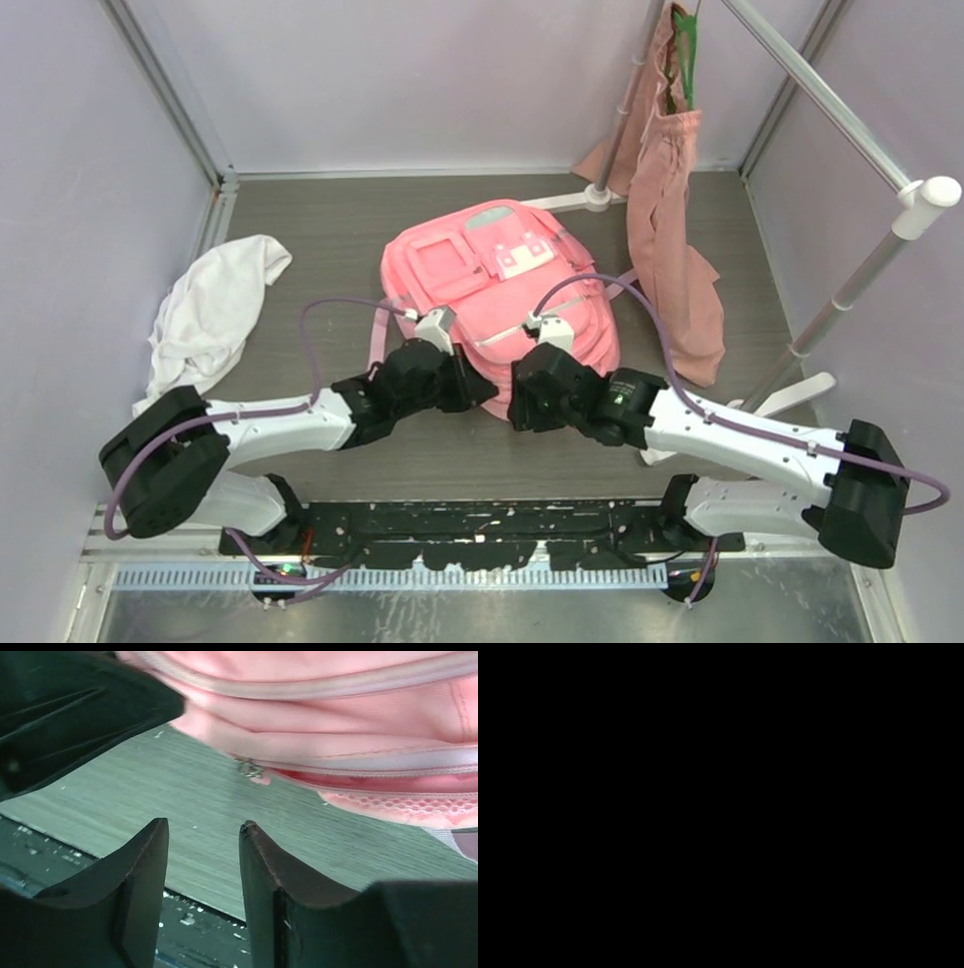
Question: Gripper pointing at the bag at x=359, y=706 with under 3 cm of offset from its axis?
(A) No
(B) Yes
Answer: A

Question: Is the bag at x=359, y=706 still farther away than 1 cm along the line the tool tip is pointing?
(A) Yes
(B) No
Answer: A

